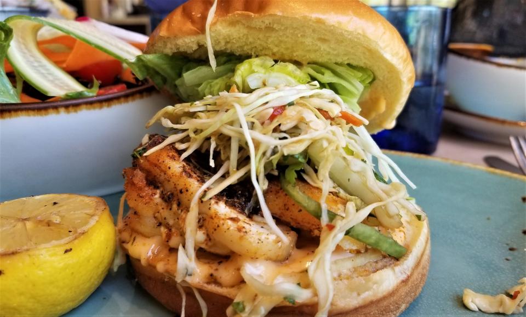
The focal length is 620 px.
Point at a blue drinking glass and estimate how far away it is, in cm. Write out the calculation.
Location: (427, 79)
Opposite edges: (415, 151), (424, 5)
Apparent size = √((424 - 415)² + (151 - 5)²) = 146 px
Physical size ≈ 9.9 cm
Depth = focal length × physical size / apparent size = 620 × 9.9 / 146 = 42.0 cm
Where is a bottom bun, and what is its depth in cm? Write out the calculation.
Location: (222, 303)
Opposite edges: (152, 294), (417, 294)
Apparent size = 417 - 152 = 265 px
Physical size ≈ 10.2 cm
Depth = focal length × physical size / apparent size = 620 × 10.2 / 265 = 23.9 cm
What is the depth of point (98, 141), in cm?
33.4
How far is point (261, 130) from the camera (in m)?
0.250
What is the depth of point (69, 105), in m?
0.314
